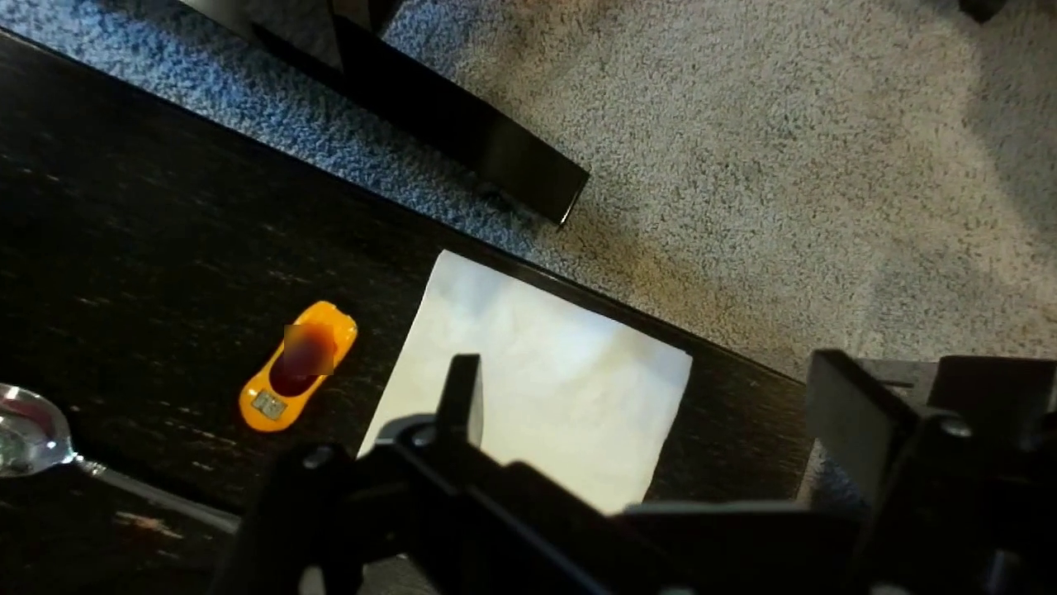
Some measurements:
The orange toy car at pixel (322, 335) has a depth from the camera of 32 cm.
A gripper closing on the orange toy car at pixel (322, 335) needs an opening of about 3 cm.
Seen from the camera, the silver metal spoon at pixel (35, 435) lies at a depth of 29 cm.
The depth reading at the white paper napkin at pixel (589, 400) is 36 cm.
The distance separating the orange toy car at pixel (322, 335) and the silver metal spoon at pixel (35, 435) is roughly 14 cm.
